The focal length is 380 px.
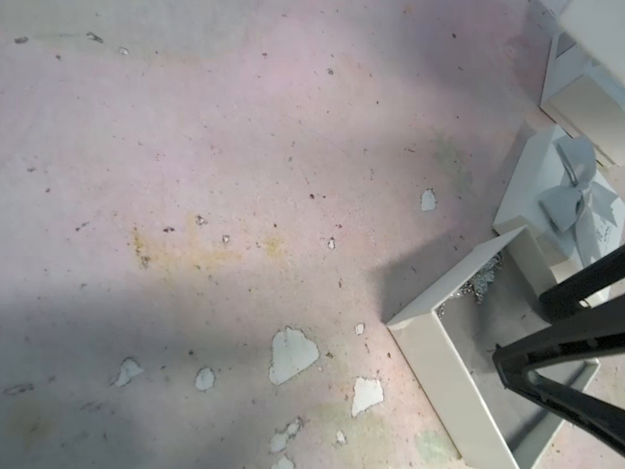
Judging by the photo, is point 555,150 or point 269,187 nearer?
point 269,187

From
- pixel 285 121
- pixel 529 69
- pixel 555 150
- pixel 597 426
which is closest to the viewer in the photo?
pixel 597 426

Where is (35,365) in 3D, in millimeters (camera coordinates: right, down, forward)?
(-77, 35, 112)

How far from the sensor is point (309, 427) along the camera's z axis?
132 mm

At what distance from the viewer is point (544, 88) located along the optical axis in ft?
0.788

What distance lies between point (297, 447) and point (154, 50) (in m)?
0.144

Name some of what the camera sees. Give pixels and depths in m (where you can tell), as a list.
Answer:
- glittering necklace (485, 280)
- box (442, 376): 0.138 m

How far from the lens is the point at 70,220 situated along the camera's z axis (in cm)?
12.6

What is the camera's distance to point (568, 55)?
0.767 ft

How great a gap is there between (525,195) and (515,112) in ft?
0.218

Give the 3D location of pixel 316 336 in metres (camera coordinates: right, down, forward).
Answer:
(0.002, 0.037, 0.143)

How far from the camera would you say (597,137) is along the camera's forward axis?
0.759 ft

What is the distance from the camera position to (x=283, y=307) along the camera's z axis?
141 millimetres

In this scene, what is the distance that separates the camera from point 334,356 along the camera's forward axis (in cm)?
14.3

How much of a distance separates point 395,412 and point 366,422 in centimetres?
1.4

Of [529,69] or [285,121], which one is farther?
[529,69]

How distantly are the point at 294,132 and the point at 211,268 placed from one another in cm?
6.4

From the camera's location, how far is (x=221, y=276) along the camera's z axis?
13.6 centimetres
